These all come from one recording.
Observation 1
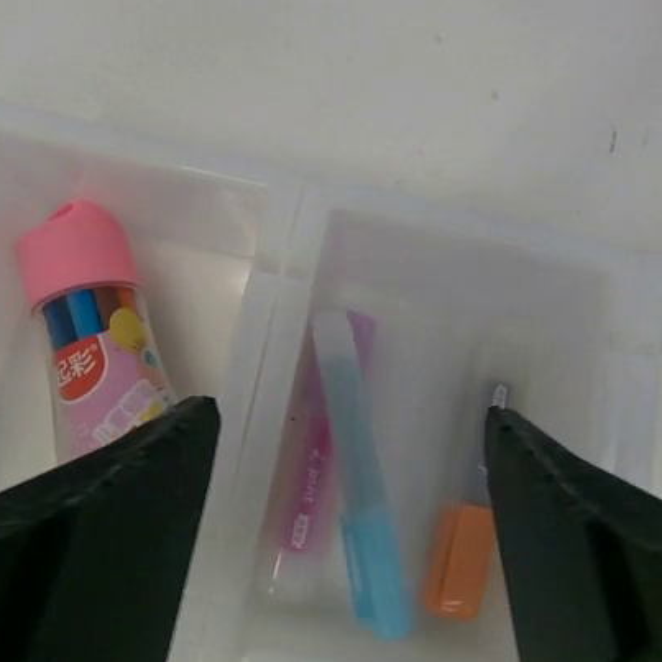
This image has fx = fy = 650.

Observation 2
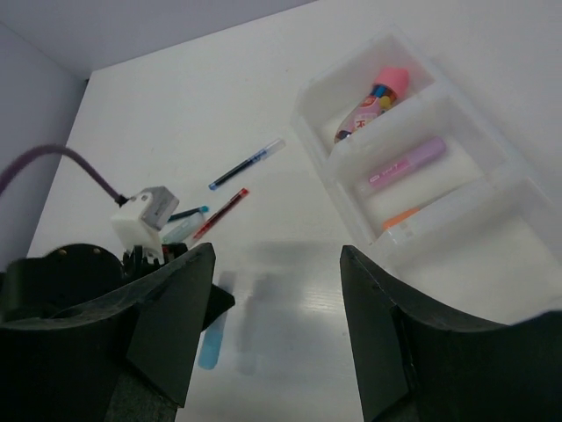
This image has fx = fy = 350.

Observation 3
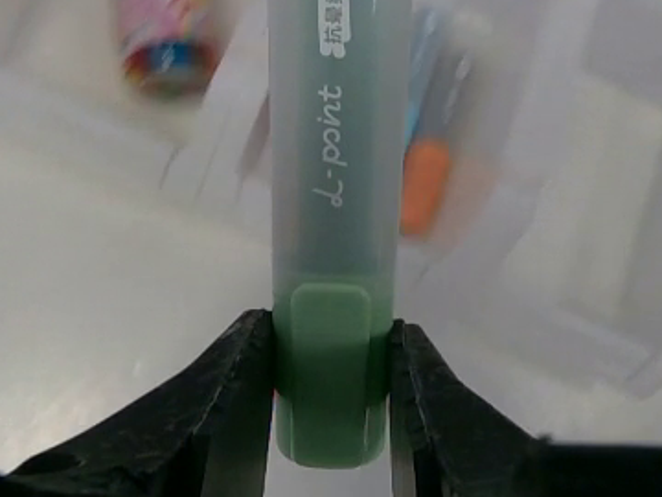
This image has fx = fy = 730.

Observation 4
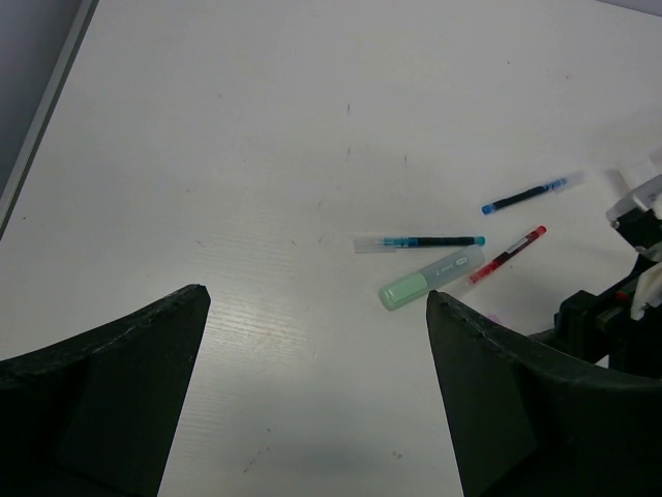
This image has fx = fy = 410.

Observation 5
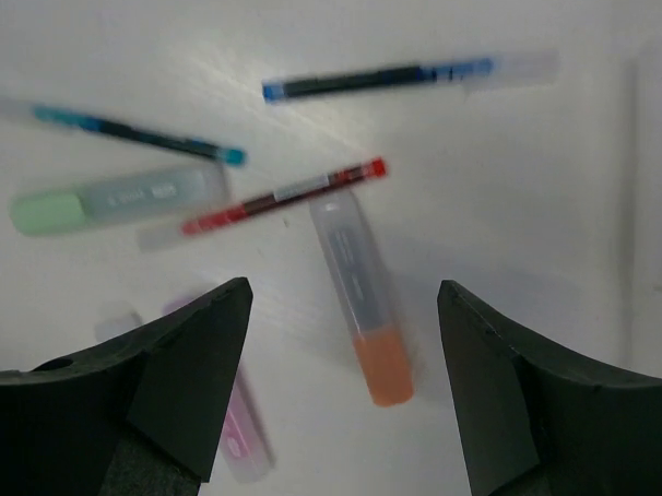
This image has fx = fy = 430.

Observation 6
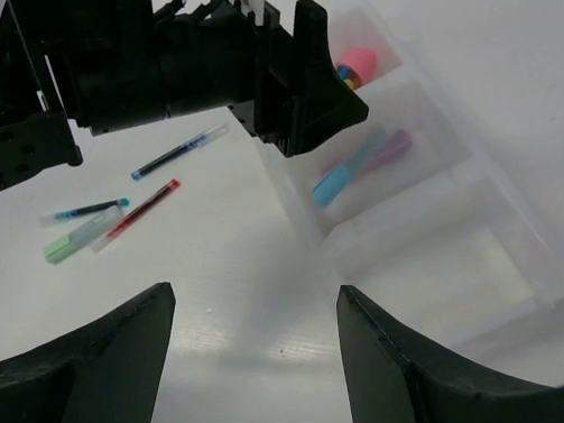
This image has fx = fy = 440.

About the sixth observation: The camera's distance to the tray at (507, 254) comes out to 40.3 cm.
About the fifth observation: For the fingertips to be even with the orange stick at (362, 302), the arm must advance 4.2 cm.
